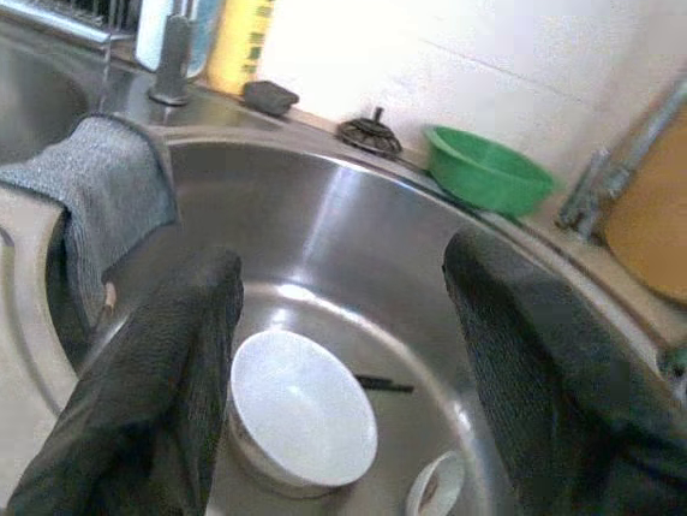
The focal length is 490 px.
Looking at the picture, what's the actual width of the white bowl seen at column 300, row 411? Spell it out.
One hundred thirty-seven millimetres.
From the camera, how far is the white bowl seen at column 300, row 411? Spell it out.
Three hundred ninety-nine millimetres.
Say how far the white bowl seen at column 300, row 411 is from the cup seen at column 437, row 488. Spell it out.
One hundred twenty-one millimetres.
